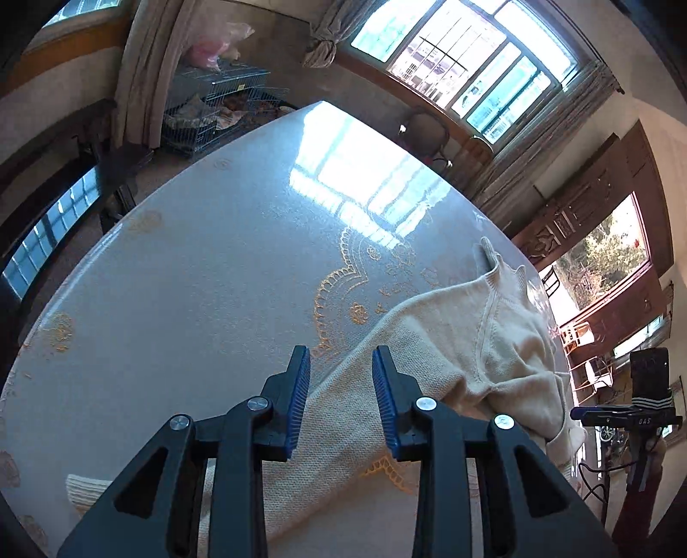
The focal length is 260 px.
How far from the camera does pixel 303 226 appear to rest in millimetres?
270

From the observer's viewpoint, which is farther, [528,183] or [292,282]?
[528,183]

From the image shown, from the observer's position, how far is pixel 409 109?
186.5 cm

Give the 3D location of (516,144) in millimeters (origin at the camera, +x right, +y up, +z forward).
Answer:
(1638, 1320, 1736)

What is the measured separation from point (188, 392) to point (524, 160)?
2730 millimetres

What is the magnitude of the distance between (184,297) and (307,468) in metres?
0.144

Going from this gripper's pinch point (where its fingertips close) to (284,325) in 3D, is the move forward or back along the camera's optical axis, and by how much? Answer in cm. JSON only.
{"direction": "forward", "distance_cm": 7.0}

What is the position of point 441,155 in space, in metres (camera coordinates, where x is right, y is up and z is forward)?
(0.933, 1.200, 2.037)

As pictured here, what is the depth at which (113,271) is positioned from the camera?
14.4 centimetres

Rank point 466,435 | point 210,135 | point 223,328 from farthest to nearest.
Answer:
point 210,135 > point 223,328 > point 466,435

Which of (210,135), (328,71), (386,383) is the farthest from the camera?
(328,71)

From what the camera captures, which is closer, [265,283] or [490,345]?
[265,283]

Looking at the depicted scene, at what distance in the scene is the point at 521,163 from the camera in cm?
179.7

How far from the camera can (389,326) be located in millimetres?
227

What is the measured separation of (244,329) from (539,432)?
1.233ft

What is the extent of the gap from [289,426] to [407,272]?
0.900ft

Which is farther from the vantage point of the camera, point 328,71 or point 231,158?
point 328,71

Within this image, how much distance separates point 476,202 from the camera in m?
2.236

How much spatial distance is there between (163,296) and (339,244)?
185mm

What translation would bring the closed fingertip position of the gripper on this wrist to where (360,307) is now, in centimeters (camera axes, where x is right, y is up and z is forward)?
(2.2, 1.6, 12.0)

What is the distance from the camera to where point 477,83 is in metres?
1.602

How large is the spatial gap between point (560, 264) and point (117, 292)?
13.435ft

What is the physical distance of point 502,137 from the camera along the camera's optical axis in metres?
1.868

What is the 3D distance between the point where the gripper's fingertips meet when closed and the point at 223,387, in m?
0.084

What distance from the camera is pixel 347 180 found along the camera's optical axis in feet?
1.217

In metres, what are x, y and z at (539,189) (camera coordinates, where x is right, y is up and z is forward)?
(2.064, 1.010, 1.969)

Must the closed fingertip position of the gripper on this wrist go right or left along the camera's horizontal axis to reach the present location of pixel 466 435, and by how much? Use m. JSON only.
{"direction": "right", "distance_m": 0.041}
